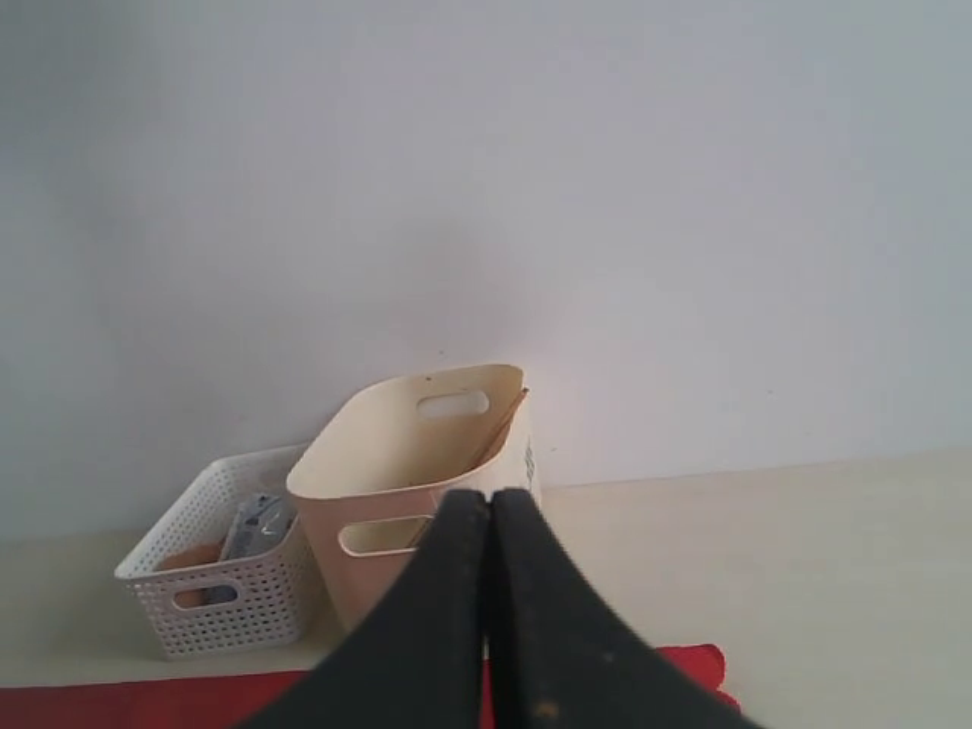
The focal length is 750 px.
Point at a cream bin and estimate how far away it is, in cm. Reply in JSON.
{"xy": [412, 457], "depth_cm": 77.7}
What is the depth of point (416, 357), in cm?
75.7
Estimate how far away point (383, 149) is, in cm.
68.6
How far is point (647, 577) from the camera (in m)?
0.606
